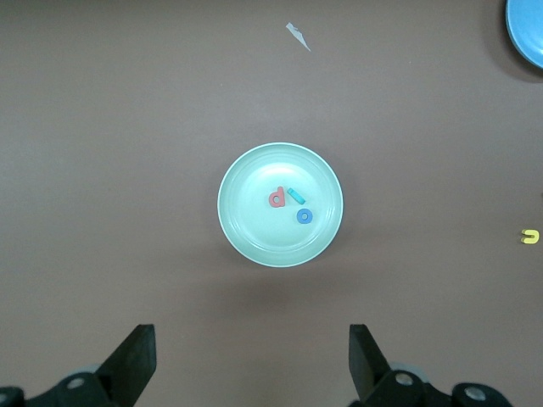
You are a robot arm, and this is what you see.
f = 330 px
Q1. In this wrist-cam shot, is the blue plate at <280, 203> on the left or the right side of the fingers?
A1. right

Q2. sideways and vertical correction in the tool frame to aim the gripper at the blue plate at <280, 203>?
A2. 0.8 in right, then 1.4 in up

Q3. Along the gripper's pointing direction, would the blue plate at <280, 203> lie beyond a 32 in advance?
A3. no

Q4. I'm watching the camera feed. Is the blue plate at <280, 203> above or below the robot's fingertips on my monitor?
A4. above

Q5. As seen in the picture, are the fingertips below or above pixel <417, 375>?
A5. above

